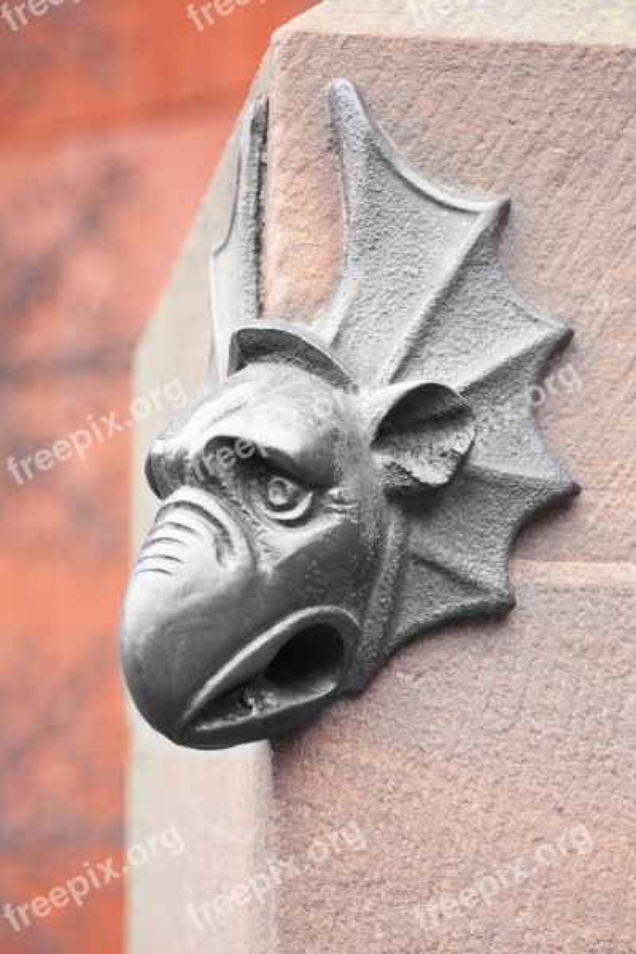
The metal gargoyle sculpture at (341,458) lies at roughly 107 centimetres from the camera.
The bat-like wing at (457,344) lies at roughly 113 centimetres from the camera.
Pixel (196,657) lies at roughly 104 centimetres from the camera.
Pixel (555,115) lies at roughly 116 centimetres from the camera.
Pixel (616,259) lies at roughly 115 centimetres from the camera.
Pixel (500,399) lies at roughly 112 centimetres from the camera.
